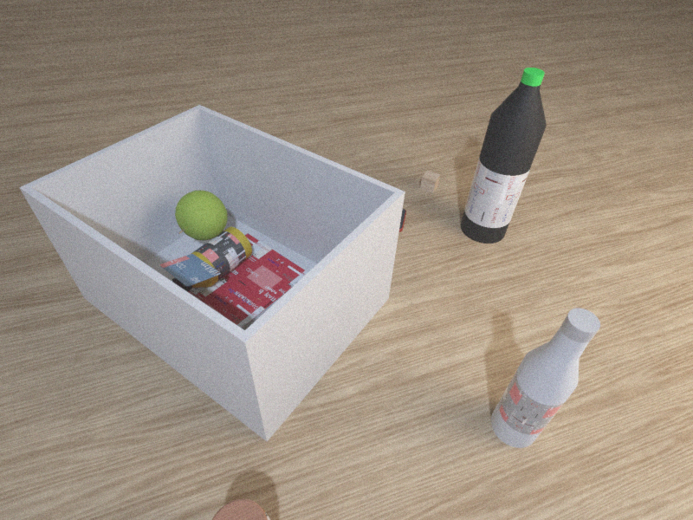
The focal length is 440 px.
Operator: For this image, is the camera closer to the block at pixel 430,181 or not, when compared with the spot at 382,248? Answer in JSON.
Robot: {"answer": false}
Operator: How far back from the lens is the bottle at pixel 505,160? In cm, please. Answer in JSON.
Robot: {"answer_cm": 72.9}
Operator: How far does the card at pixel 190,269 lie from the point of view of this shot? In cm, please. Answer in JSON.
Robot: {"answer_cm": 65.8}
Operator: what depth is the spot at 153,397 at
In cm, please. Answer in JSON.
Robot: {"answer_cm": 60.9}
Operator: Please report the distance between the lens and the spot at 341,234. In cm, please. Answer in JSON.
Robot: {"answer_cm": 70.9}
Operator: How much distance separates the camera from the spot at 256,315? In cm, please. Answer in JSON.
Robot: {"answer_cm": 69.7}
